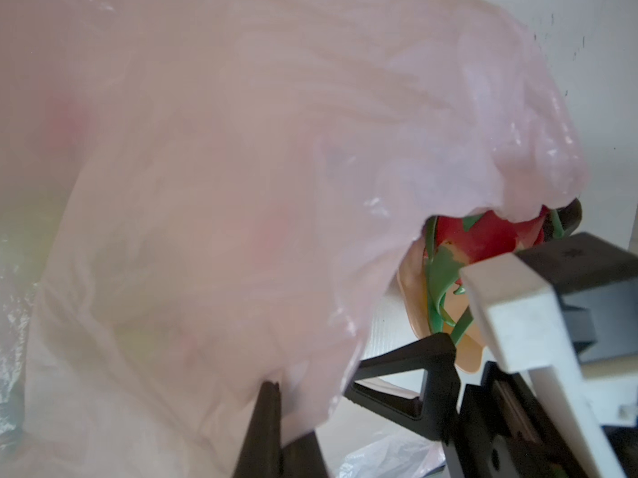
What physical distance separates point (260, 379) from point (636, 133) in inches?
28.64

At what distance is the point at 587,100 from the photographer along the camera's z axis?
47.5cm

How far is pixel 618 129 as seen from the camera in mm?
525

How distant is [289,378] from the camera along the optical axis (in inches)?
3.24

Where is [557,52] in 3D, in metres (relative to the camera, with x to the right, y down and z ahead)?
(0.305, -0.227, 0.428)

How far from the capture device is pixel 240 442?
0.094 metres

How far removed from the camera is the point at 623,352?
11.8 cm

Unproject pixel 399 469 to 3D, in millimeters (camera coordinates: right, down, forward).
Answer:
(101, 281, 417)

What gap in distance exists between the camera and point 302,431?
0.242 feet

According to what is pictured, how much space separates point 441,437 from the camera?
210mm

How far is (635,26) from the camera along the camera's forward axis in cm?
49.9

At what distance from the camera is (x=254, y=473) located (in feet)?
0.205

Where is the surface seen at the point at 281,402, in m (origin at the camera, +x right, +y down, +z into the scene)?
(-0.011, 0.042, 0.084)
